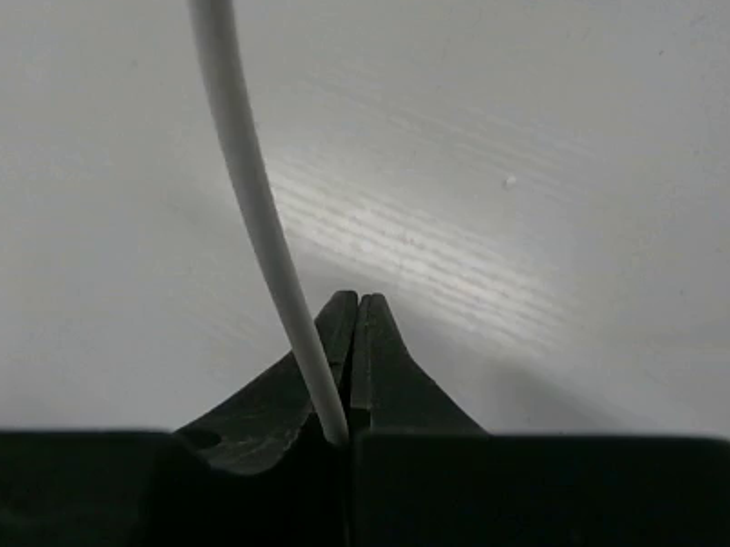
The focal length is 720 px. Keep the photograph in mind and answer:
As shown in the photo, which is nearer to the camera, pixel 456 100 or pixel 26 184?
pixel 456 100

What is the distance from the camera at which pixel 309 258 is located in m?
0.304

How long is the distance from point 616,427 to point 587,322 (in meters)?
0.039

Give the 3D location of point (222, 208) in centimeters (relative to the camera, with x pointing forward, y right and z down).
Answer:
(32.0, -6.4, -3.0)

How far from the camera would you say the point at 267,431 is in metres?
0.080

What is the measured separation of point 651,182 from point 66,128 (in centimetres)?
27.4

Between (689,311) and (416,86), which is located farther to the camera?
(416,86)

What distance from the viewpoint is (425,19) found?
0.302 m

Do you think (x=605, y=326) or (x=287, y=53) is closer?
(x=605, y=326)

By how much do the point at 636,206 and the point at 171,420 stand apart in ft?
0.694

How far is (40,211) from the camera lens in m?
0.350

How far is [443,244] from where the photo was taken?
28.7 cm

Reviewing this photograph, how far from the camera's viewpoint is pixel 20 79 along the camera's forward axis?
1.197 ft

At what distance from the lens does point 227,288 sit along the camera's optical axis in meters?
0.314

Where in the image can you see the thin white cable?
[235, 115]

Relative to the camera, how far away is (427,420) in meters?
0.084

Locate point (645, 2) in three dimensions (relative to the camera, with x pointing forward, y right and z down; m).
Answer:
(0.274, 0.113, -0.108)

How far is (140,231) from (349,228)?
0.102 metres
